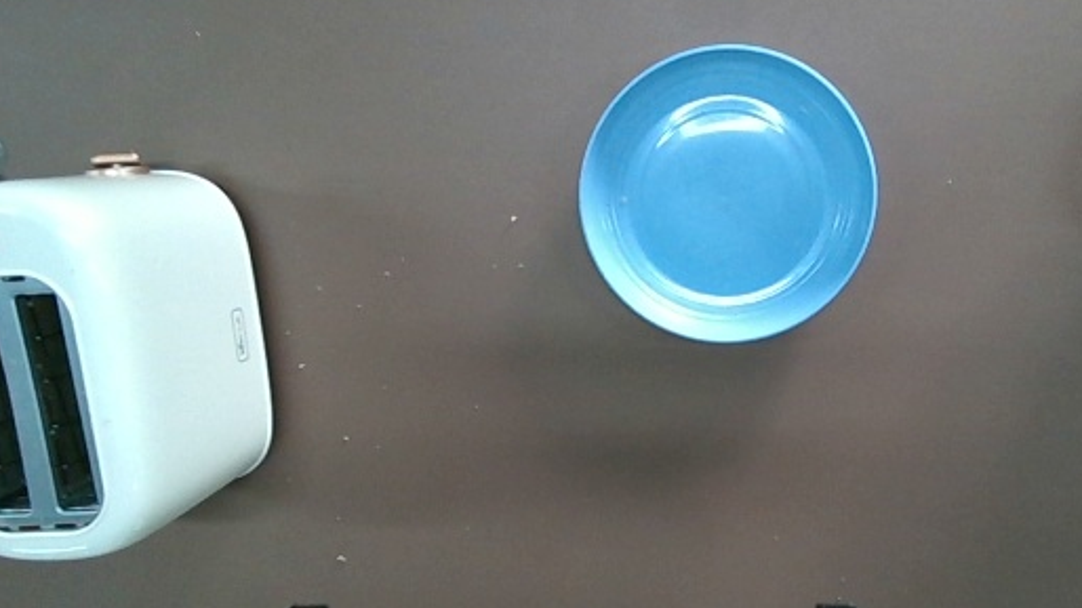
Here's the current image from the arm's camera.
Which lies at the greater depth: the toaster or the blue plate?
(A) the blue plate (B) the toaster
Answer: A
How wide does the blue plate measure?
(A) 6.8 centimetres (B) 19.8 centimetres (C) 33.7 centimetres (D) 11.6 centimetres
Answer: B
